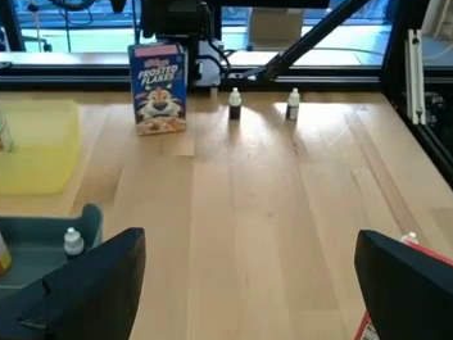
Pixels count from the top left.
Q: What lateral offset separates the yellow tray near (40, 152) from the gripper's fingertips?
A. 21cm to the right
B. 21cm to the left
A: B. 21cm to the left
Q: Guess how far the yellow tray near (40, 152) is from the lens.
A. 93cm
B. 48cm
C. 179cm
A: B. 48cm
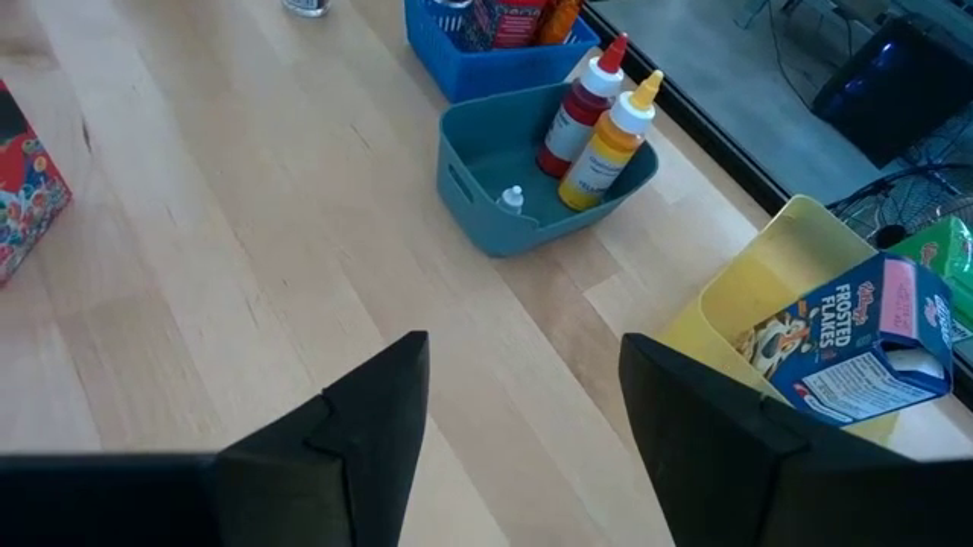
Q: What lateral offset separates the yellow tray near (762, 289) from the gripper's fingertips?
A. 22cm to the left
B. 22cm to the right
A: B. 22cm to the right
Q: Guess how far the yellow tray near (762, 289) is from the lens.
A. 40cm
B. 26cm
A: A. 40cm
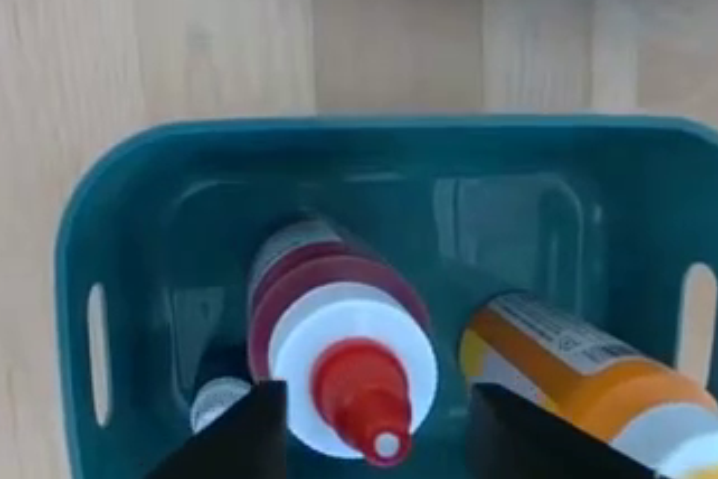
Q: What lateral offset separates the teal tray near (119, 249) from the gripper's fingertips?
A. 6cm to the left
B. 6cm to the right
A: A. 6cm to the left
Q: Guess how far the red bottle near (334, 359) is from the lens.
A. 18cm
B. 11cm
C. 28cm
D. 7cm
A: B. 11cm
